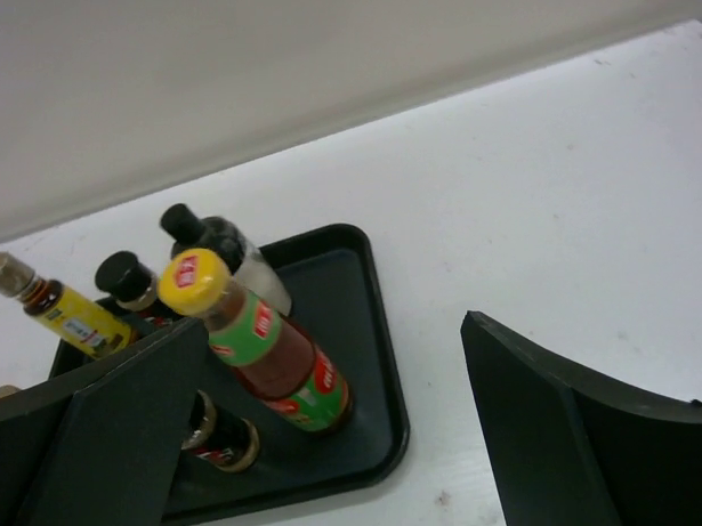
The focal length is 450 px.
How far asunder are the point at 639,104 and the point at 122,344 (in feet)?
1.86

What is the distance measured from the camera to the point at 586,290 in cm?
35.0

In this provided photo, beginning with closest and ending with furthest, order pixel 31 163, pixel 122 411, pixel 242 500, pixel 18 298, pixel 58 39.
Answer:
pixel 122 411, pixel 242 500, pixel 18 298, pixel 58 39, pixel 31 163

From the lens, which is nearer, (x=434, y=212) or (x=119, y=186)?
(x=434, y=212)

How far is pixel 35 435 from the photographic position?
6.8cm

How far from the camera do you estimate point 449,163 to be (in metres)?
0.48

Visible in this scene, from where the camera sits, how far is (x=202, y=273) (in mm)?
214

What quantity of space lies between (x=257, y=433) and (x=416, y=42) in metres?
0.45

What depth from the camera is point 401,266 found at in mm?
418

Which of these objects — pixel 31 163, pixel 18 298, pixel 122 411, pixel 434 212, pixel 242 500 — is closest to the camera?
pixel 122 411

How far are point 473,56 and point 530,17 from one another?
0.07 meters

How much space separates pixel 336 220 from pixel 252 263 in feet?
0.45

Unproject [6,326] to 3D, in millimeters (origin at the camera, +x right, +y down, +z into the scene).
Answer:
(-424, 79, 542)

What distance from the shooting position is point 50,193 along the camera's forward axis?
644 mm

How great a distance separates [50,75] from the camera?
1.667 feet

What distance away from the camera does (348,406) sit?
33.9 cm

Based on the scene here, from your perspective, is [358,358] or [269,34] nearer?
[358,358]

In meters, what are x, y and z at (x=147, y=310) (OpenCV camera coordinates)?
(-0.180, 0.043, 0.395)

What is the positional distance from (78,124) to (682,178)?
0.66m

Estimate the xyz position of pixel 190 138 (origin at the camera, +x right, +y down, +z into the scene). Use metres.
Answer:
(-0.214, -0.166, 0.595)

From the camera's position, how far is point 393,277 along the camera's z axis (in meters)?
0.41

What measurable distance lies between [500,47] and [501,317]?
1.165ft

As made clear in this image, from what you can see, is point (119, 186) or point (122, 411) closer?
point (122, 411)
